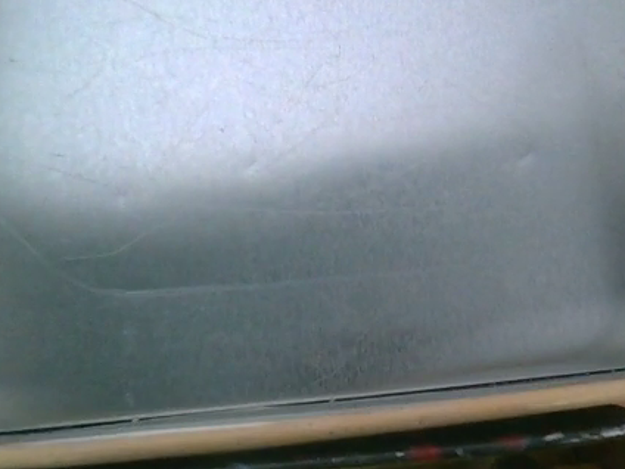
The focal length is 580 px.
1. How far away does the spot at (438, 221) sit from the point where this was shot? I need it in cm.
12.2 centimetres.
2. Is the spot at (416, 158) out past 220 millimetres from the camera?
No.
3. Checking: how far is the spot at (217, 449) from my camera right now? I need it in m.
0.071 metres.
